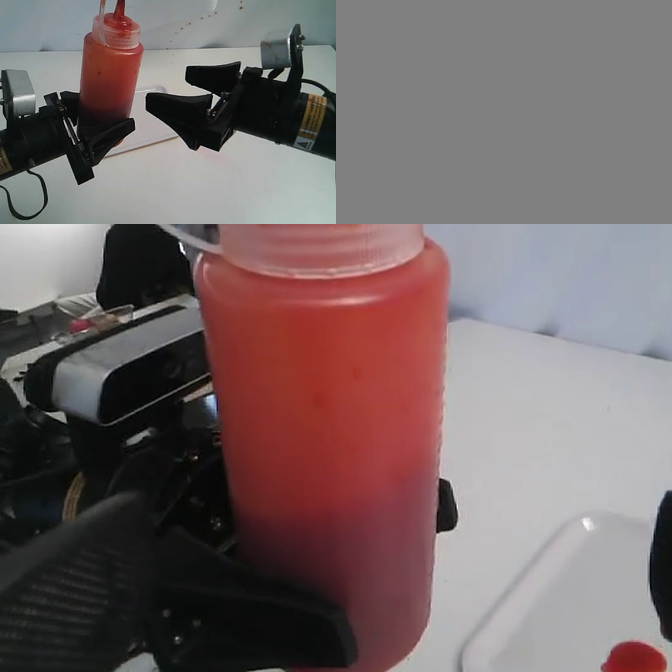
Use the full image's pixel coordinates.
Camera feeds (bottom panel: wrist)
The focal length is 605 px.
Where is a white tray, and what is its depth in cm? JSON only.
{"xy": [548, 630], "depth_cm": 43.8}
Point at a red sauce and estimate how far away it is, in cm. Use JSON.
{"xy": [634, 663], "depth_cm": 39.6}
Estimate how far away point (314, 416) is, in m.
0.15
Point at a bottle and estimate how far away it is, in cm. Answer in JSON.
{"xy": [326, 433], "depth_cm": 15.5}
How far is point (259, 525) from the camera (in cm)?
17.8
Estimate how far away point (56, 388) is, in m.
0.22
